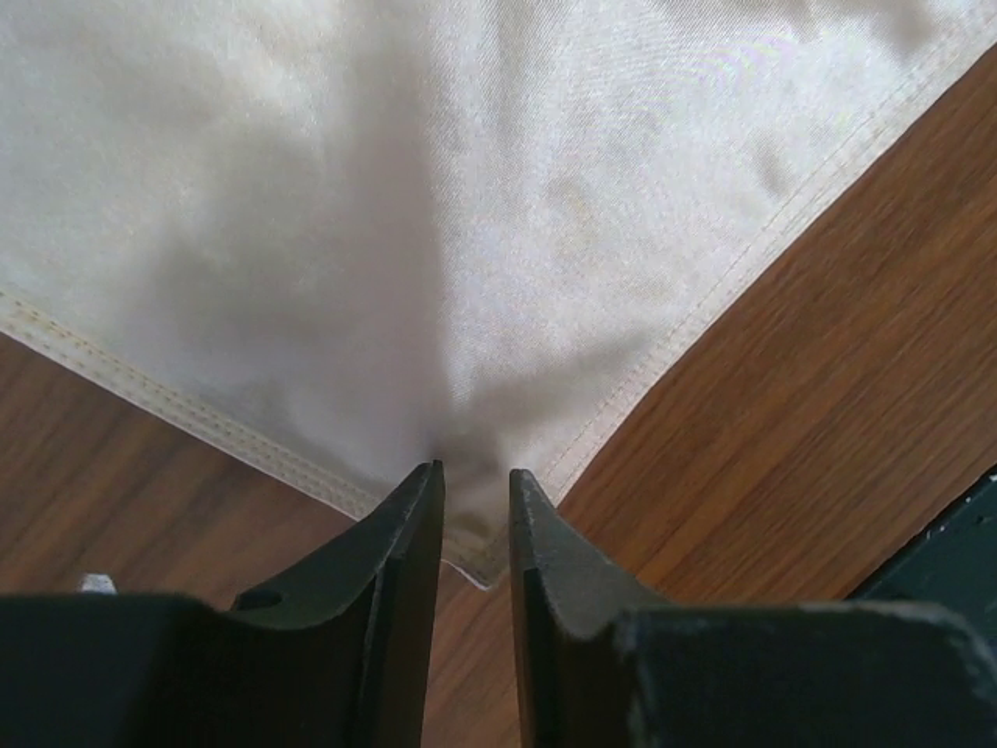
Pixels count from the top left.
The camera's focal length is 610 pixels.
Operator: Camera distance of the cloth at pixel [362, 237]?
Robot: About 128 millimetres.
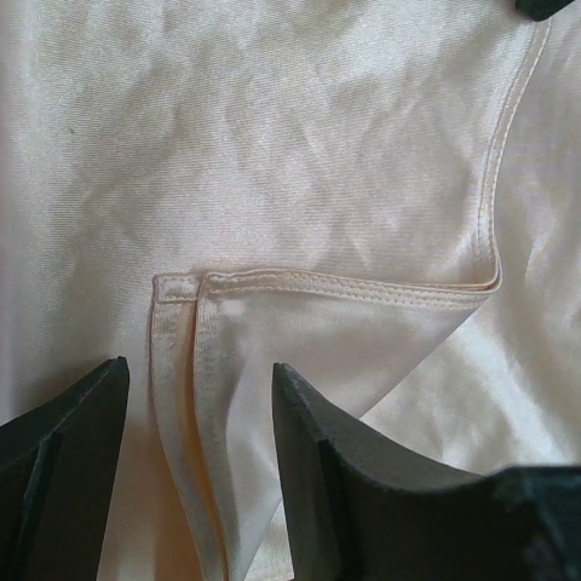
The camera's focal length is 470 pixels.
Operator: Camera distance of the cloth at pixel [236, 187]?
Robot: About 158 millimetres.
